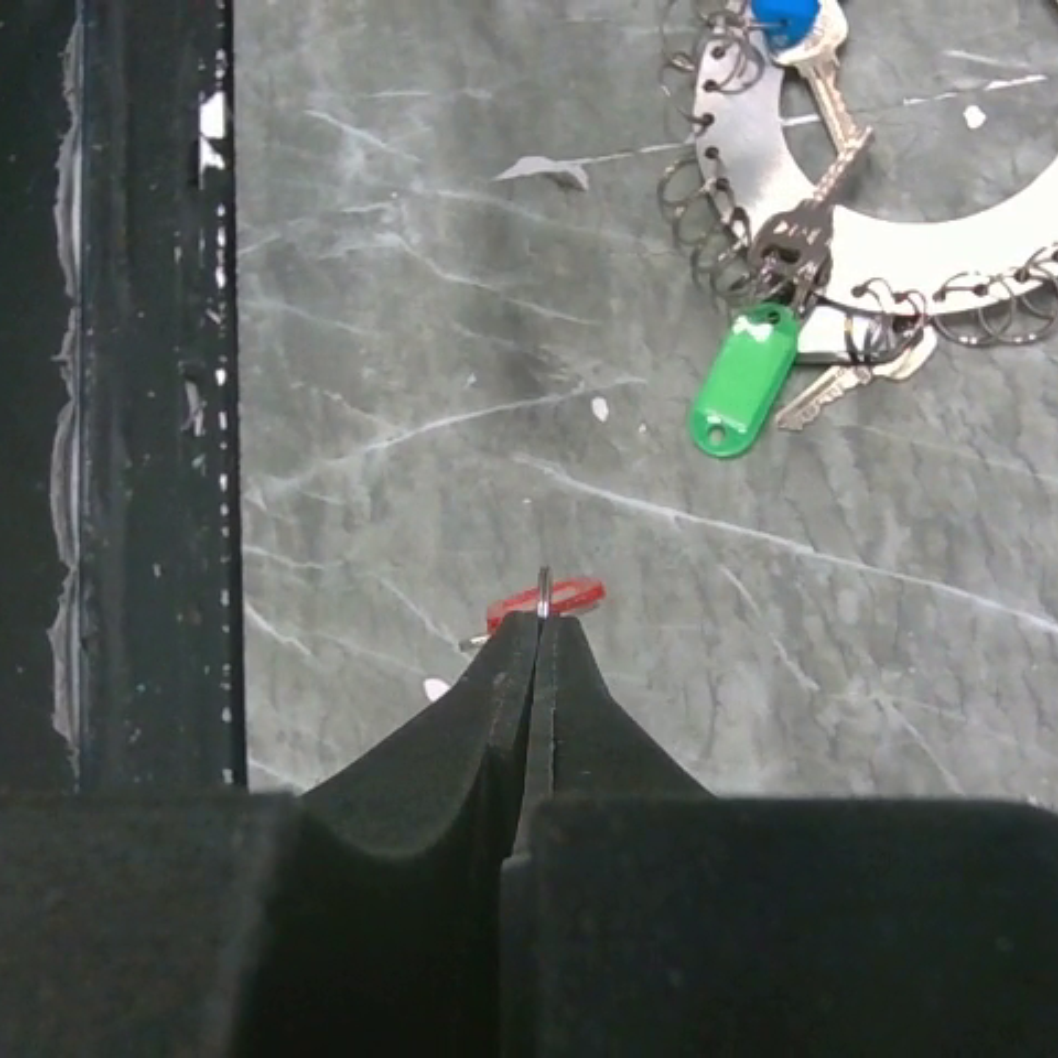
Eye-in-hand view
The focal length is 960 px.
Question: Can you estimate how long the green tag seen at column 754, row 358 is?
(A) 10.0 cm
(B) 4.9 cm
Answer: B

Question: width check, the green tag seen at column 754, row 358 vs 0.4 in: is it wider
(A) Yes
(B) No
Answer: A

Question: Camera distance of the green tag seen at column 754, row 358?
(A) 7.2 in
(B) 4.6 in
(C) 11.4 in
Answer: C

